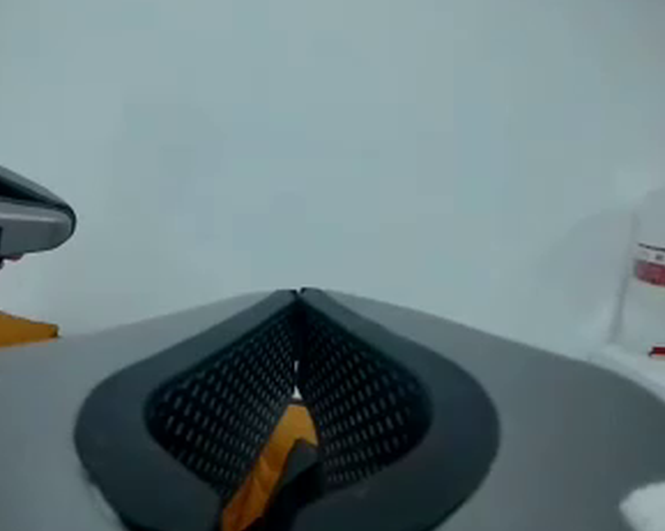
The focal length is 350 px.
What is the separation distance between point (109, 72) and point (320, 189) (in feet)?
2.102

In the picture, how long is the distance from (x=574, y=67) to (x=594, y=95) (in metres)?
0.111

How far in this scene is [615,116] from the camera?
870 millimetres

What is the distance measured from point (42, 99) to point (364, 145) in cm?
89.6

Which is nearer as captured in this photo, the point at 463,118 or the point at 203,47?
the point at 203,47

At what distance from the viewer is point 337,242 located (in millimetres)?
866

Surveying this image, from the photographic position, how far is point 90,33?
656 millimetres

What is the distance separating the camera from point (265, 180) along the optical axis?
808 mm

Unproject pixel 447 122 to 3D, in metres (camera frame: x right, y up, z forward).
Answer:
(0.304, 0.348, 0.819)

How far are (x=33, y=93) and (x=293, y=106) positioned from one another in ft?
2.458

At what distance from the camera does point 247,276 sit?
2.839ft

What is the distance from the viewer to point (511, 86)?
31.99 inches

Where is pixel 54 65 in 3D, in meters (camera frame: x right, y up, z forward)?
(-0.774, 0.483, 0.668)

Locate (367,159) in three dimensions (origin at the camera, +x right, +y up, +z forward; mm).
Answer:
(87, 252, 821)

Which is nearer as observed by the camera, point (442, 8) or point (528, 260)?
point (442, 8)

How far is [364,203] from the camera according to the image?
848mm

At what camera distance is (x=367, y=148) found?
0.814 meters

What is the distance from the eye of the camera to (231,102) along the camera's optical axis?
2.461ft

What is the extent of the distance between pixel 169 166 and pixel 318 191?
377 millimetres

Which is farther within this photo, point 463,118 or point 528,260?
point 528,260

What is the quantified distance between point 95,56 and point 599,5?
1582 millimetres
